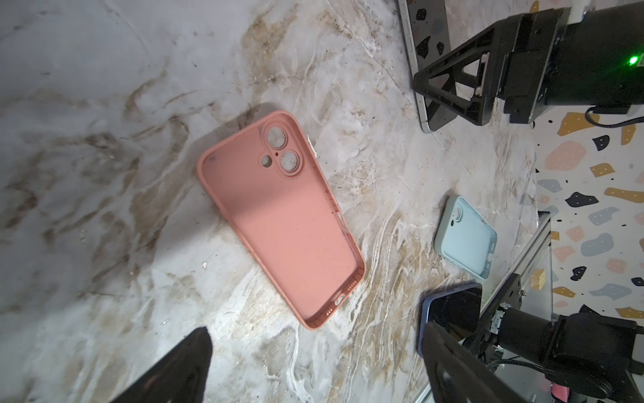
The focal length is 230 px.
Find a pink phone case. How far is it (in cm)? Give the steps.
Pixel: (282, 223)
Opposite edges: (236, 133), (344, 301)
Apparent size = sqrt((344 - 236)**2 + (301 - 133)**2) = 200 px
True size ~ 15.7 cm
Depth = focal length * true size / apparent size = 230 * 15.7 / 200 = 18.1 cm
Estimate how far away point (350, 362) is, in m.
0.218
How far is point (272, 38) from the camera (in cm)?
15.8
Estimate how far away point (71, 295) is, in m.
0.114
